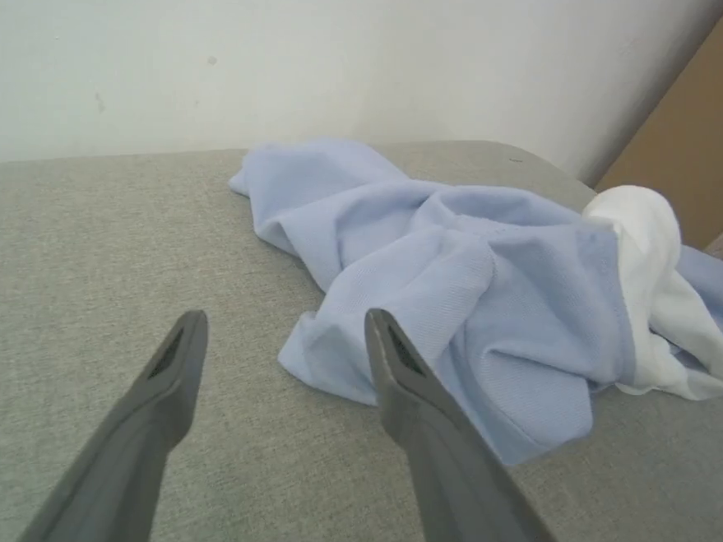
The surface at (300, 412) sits 18.2 cm from the camera.
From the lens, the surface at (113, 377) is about 16.4 cm away.
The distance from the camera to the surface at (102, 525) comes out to 5.0 cm.
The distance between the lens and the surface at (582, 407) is 17.5 cm.
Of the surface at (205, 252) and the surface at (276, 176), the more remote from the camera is the surface at (276, 176).
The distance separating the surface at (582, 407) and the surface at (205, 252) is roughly 20.4 cm.
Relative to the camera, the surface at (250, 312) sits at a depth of 21.2 cm.
